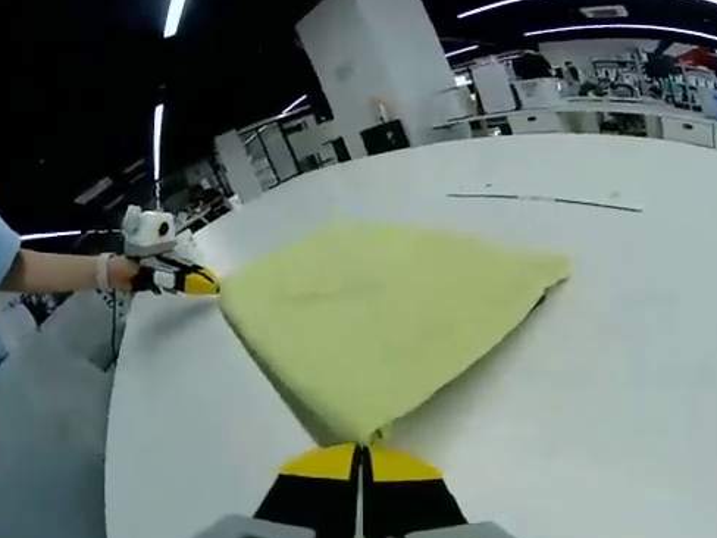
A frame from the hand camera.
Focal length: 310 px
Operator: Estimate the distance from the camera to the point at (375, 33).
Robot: Approximately 2318 mm
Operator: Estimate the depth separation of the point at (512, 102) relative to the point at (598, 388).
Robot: Approximately 1756 mm
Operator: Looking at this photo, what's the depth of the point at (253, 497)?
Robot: Approximately 127 mm
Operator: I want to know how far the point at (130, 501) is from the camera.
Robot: Approximately 135 mm
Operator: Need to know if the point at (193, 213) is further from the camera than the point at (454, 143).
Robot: Yes
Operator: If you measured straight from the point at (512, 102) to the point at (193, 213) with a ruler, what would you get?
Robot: Approximately 5233 mm
